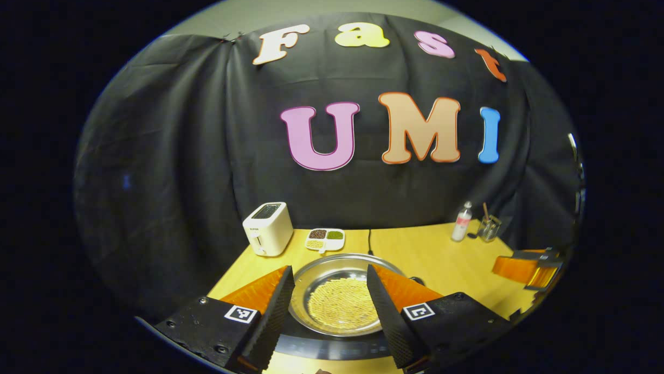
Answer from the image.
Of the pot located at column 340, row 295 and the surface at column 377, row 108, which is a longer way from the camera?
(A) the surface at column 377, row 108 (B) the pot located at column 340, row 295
(A)
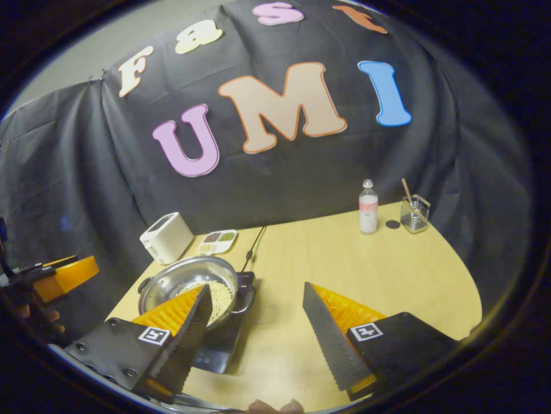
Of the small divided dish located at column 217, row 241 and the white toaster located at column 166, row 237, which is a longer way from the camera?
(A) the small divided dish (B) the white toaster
(A)
